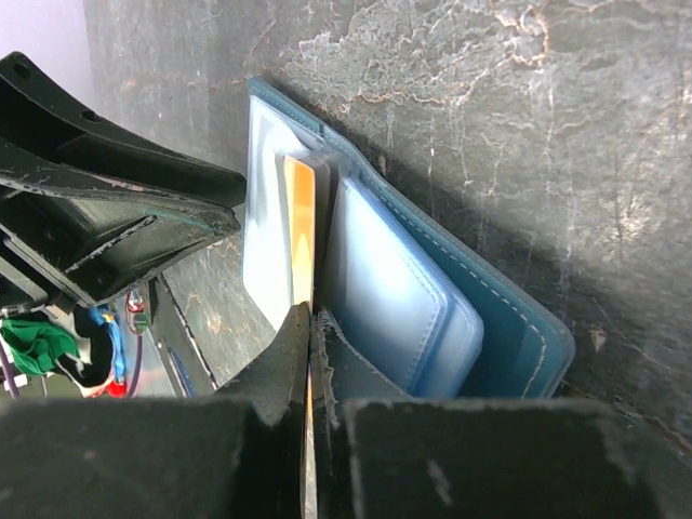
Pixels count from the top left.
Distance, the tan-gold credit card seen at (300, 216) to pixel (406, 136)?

0.037 m.

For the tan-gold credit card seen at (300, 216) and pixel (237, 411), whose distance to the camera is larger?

The tan-gold credit card seen at (300, 216).

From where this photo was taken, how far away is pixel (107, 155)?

0.204 m.

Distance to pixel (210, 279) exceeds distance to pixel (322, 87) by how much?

0.153 m.

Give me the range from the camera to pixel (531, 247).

0.102 m.

